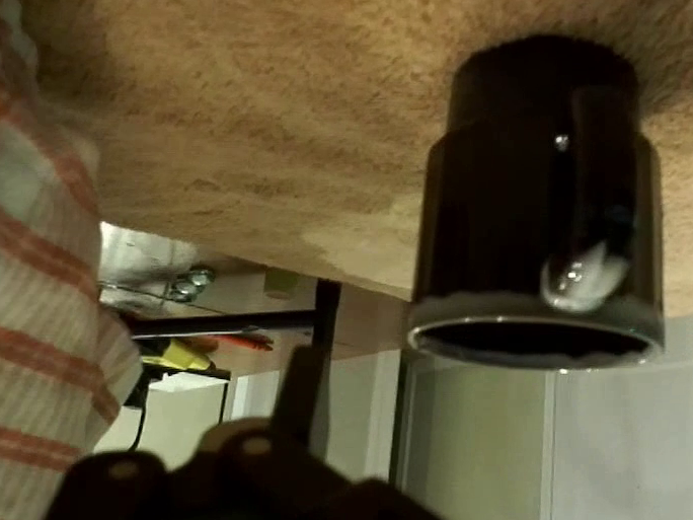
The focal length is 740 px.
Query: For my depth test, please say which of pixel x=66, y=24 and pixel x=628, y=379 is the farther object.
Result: Pixel x=628, y=379.
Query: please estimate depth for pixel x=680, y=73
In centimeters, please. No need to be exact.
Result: 22cm.
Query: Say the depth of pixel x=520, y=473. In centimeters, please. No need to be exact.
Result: 297cm.
